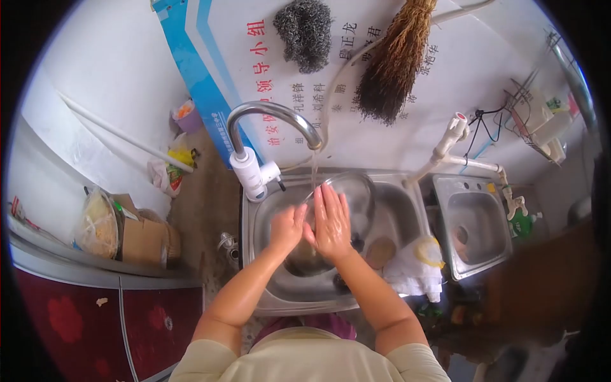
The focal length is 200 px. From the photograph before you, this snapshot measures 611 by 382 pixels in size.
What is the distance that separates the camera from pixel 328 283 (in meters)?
0.596

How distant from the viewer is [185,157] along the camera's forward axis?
141.3cm

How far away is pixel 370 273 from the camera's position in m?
0.340

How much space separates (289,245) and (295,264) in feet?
0.419

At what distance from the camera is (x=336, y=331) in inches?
19.09

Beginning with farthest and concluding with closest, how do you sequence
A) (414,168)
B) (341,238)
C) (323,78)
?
(414,168), (341,238), (323,78)

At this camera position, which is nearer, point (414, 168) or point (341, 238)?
point (341, 238)

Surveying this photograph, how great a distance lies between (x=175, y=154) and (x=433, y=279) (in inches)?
73.72

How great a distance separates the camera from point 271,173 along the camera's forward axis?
450 mm

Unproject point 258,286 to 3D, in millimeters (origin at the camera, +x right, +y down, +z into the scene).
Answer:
(-96, 163, 344)

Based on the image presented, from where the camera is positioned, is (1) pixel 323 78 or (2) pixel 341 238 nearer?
(1) pixel 323 78

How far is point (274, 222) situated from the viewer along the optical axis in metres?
0.381

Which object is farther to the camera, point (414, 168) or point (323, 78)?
point (414, 168)

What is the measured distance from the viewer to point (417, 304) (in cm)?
111.4

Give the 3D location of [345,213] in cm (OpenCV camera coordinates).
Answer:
(7.7, 2.3, 40.5)

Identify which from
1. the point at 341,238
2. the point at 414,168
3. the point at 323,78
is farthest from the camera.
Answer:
the point at 414,168

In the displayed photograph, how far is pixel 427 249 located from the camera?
18.16 inches

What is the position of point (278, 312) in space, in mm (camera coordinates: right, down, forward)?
(-72, 269, 421)

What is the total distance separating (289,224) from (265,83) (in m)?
0.264

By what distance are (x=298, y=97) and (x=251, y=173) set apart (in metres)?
0.173

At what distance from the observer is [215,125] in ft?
1.185

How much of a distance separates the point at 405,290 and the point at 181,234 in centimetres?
144.7

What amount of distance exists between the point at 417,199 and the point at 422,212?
40 mm
